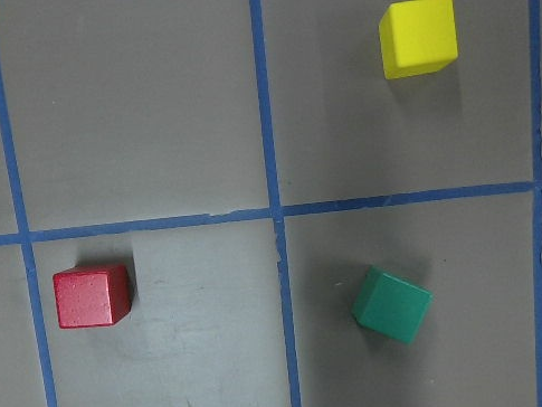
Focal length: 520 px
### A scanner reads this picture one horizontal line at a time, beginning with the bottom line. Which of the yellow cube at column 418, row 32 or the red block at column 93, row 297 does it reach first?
the red block

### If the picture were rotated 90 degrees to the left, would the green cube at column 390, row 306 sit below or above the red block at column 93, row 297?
above

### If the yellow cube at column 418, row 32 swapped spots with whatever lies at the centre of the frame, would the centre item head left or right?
right

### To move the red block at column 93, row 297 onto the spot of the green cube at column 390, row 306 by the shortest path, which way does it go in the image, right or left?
right

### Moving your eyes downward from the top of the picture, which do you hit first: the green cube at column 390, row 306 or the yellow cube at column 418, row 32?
the yellow cube

